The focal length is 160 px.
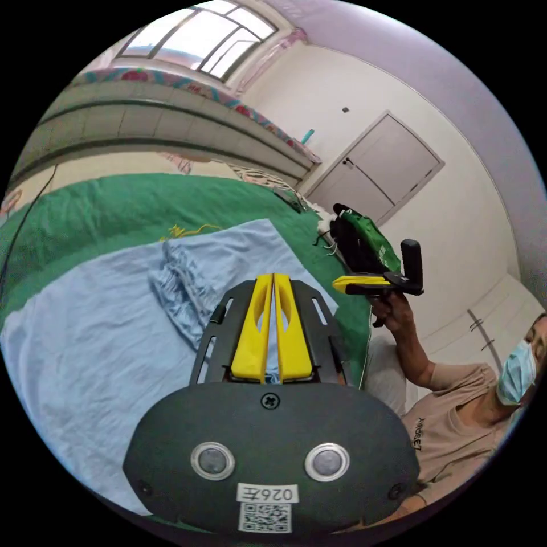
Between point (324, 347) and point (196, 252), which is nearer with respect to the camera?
point (324, 347)

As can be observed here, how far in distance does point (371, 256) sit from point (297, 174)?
7.545ft

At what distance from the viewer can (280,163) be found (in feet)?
6.065

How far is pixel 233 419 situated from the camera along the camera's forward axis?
0.040 meters

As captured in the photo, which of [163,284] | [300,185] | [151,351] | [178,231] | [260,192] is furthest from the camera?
[300,185]

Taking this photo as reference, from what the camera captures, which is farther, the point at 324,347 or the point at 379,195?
the point at 379,195

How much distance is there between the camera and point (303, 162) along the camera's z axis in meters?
2.139

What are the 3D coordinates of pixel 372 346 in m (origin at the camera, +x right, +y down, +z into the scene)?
(0.362, 0.252, 0.497)

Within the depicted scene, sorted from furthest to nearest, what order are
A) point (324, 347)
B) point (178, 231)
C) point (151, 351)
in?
point (178, 231)
point (151, 351)
point (324, 347)

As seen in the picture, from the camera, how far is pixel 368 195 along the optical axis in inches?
84.28

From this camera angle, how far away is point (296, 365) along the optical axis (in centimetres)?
6.5

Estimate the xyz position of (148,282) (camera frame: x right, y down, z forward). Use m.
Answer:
(-0.210, 0.008, 0.216)

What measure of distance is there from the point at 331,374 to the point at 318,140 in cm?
329.8

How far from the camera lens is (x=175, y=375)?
168 millimetres

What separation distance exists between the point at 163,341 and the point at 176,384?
0.064m

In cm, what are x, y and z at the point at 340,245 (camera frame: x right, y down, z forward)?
(36.2, -18.2, 83.5)

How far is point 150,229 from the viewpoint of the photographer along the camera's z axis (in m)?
0.282

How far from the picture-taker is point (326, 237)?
0.856 meters

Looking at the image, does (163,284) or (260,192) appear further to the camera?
(260,192)

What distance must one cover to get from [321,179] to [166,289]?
296.3cm

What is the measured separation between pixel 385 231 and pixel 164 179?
2.824 m

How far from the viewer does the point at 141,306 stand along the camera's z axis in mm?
190

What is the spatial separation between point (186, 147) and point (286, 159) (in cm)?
142.3
